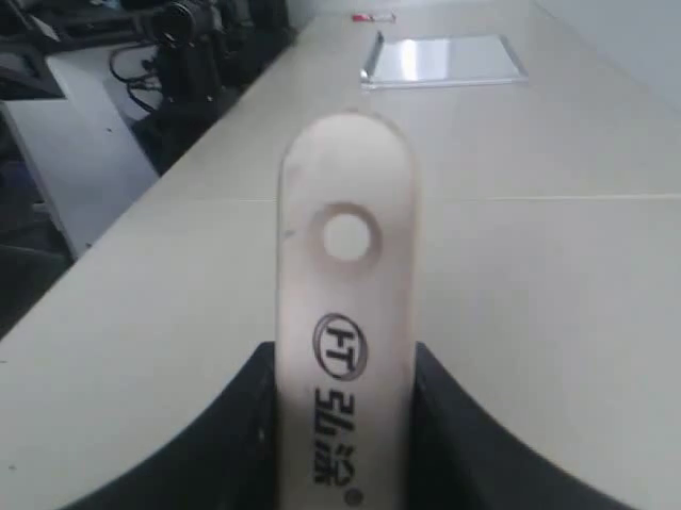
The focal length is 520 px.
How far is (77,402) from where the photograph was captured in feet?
1.25

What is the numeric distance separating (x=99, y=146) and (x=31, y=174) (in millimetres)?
212

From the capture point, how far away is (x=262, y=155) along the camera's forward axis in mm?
741

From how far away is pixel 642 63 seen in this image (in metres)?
0.84

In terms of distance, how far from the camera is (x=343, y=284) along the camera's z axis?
9.0 cm

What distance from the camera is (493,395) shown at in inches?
13.91

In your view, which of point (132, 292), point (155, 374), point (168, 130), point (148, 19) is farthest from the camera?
point (168, 130)

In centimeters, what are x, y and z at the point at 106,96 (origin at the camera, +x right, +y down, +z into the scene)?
(-49.7, -33.7, 110.9)

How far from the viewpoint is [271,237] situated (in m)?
0.55

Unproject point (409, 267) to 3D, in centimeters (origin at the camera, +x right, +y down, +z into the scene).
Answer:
(1.2, 0.2, 8.9)

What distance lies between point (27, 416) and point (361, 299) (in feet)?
1.23

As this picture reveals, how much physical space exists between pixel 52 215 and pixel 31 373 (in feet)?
3.21

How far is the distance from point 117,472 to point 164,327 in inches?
5.25

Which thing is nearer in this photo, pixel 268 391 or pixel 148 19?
pixel 268 391

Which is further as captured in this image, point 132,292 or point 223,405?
point 132,292

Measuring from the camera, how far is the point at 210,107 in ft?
2.97

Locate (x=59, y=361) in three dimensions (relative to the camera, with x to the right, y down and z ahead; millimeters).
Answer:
(-220, 83, 417)

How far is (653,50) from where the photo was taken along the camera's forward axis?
79.8 cm

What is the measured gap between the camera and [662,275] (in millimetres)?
445

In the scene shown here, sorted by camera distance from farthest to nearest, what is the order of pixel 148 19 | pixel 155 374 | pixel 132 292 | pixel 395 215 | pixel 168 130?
pixel 168 130 > pixel 148 19 > pixel 132 292 > pixel 155 374 > pixel 395 215

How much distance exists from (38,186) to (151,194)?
28.65 inches

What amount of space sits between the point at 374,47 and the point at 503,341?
3.211ft

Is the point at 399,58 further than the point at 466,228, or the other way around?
the point at 399,58
